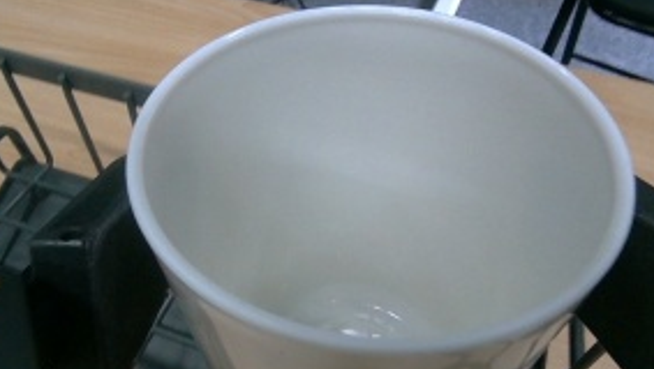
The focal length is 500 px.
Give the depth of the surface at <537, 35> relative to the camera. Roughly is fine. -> approx. 1.55 m
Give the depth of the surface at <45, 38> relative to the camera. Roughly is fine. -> approx. 0.36 m
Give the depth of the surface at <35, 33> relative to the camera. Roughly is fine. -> approx. 0.36 m
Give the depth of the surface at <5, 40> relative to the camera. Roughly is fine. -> approx. 0.35 m
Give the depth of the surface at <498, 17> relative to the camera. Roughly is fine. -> approx. 1.62 m
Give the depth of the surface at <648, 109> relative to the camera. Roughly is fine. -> approx. 0.32 m
